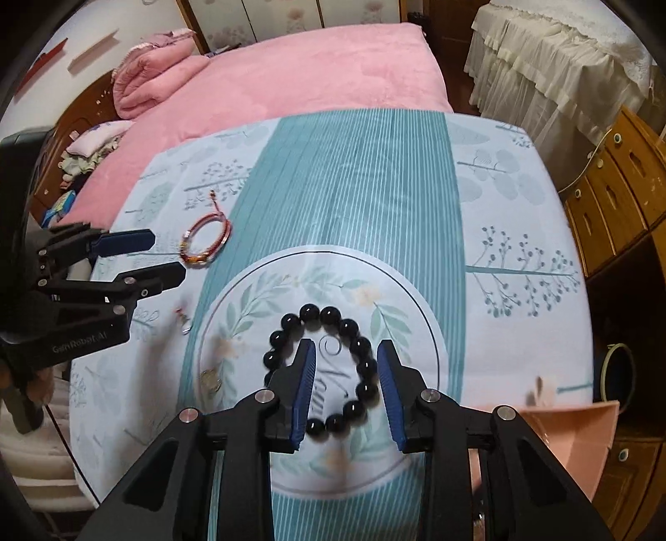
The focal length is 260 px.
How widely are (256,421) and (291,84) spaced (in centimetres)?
88.7

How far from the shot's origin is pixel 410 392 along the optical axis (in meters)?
0.085

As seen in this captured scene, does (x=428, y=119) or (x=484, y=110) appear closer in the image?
(x=428, y=119)

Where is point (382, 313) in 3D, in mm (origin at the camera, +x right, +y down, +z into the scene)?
(28, 20, 187)

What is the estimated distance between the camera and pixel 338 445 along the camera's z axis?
155mm

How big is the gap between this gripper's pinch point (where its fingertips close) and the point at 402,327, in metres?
0.067

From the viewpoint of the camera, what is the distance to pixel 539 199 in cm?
20.5

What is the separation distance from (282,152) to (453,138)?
0.681 feet

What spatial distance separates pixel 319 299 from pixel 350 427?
0.099m

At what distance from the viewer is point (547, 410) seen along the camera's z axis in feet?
0.441

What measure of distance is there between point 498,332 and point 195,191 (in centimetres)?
36.6

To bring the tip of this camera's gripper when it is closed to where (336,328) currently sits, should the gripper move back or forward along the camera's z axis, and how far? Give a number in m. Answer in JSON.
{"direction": "forward", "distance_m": 0.058}

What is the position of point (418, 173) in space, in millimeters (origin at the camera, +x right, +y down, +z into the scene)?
(76, -115, 233)

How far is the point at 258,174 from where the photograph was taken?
26.5 cm

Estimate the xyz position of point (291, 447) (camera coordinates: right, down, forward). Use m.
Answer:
(-0.016, 0.050, 0.067)

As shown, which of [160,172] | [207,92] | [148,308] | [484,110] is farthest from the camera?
[484,110]

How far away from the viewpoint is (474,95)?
1.159m

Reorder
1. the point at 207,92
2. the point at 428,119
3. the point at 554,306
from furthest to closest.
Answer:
1. the point at 207,92
2. the point at 428,119
3. the point at 554,306

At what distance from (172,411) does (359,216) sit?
252mm

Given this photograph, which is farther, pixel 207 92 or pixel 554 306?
pixel 207 92

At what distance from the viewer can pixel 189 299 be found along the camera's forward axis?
21.6cm

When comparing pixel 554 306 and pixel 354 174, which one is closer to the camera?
pixel 554 306

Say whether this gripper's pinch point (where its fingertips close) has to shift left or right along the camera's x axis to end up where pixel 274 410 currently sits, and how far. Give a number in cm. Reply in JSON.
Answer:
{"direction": "left", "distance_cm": 2.4}

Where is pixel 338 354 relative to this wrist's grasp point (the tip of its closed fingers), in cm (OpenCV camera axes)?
(-0.5, 1.2, 5.0)

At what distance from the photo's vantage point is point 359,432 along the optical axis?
0.515 feet

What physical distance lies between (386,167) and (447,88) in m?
1.923

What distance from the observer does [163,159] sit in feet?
1.130
